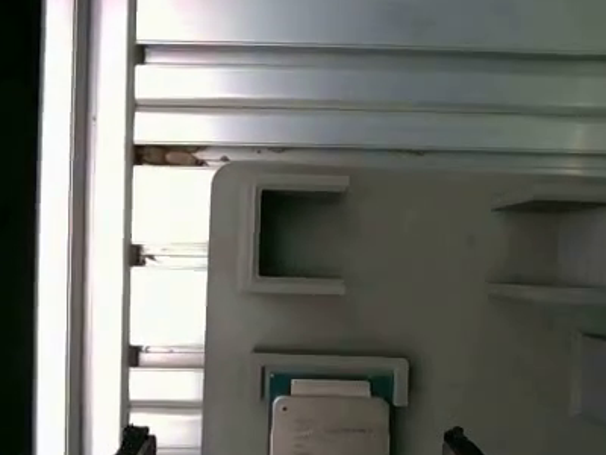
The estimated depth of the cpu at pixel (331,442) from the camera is 8 inches.
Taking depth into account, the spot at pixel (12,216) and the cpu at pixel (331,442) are 39 inches apart.
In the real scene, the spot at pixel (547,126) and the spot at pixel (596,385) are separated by 4 inches, point to point.
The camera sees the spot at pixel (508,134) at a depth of 10 inches.
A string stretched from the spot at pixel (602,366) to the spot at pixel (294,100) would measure 6 inches.
